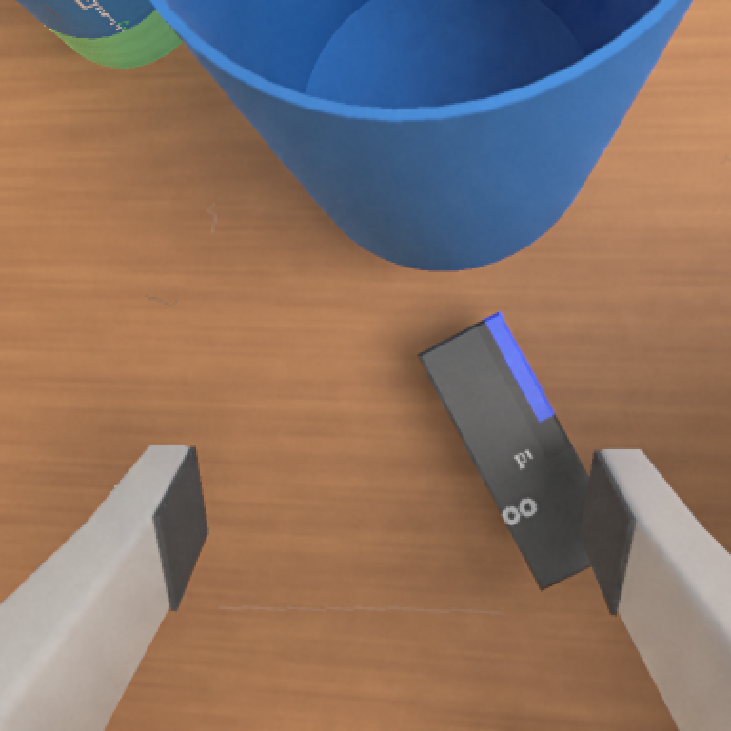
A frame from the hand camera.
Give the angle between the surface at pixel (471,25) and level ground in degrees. 0°
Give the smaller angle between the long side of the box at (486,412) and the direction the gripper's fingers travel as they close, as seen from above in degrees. 62°
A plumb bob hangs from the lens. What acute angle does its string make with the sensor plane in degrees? 81°
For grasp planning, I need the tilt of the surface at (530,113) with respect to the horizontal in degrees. 90°
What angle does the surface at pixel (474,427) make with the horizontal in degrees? 0°
